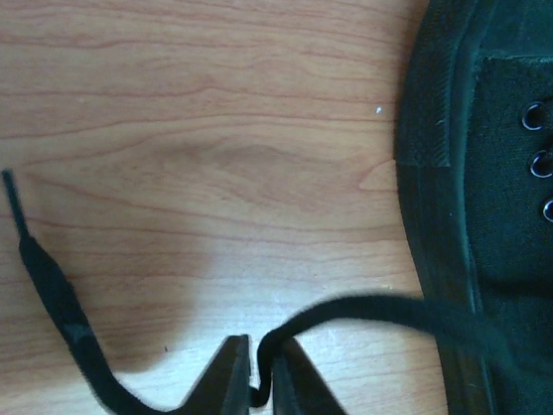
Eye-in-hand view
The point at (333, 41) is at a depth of 14.1 cm.
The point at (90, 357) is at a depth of 11.4 cm.
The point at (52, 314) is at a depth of 11.0 cm.
